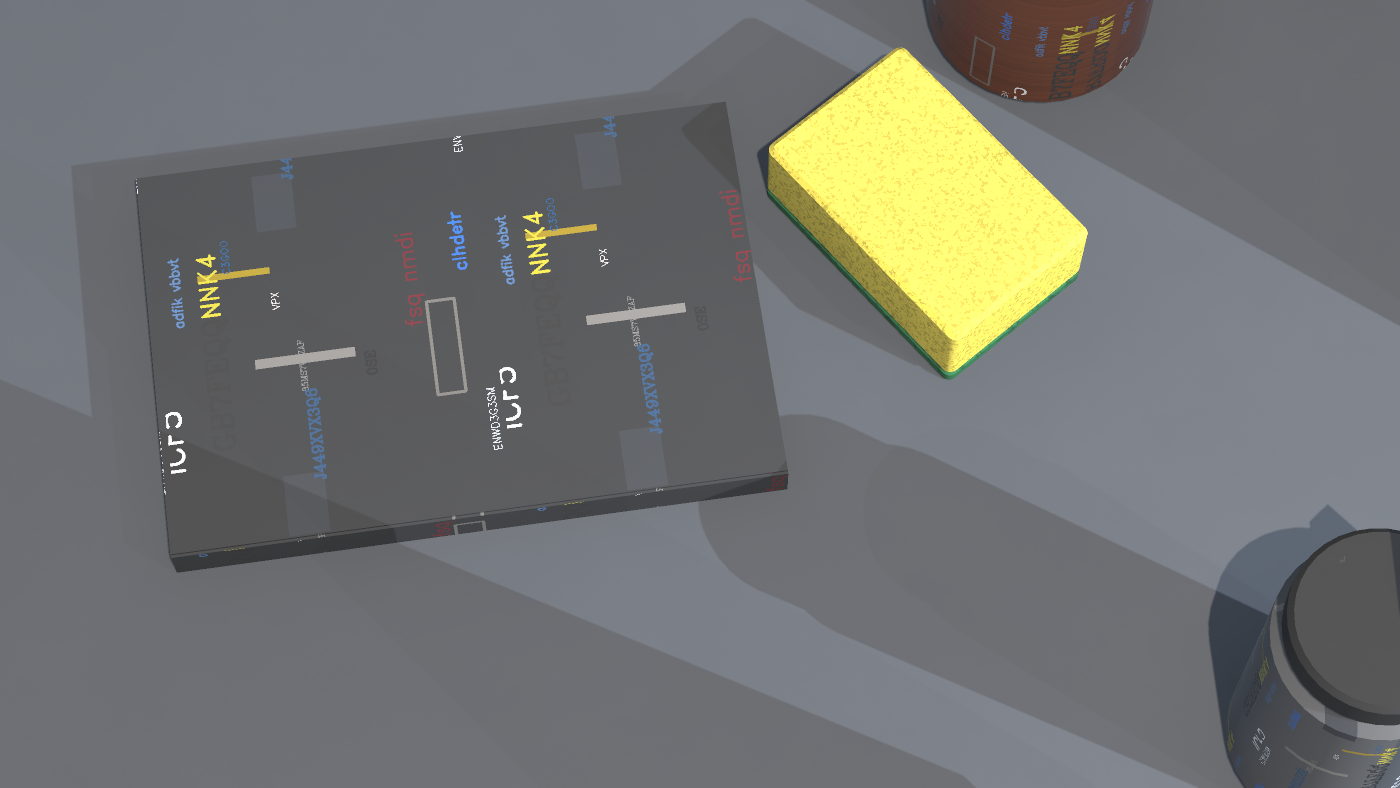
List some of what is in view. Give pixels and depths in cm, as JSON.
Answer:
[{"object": "sponge", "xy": [925, 212], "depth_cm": 125.1}]

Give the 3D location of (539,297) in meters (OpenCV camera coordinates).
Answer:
(-0.059, -0.035, 1.262)

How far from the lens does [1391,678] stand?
42.79 inches

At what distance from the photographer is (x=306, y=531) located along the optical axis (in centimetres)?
122.6

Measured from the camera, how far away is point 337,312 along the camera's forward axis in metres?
1.260

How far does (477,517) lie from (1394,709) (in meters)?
0.337

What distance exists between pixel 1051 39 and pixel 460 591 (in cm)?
29.6

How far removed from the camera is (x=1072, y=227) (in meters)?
1.248

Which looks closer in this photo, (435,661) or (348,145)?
(435,661)

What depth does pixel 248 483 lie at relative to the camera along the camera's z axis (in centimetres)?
123.3

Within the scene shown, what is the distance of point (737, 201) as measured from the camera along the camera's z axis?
127.8 cm

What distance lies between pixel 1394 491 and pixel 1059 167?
6.92 inches

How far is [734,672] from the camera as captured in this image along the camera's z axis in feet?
4.010

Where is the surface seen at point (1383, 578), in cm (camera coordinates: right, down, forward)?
(21.9, 5.9, 110.0)

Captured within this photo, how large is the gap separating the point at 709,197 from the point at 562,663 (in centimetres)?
18.5

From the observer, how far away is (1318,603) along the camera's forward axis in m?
1.097

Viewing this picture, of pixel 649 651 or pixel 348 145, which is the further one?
pixel 348 145
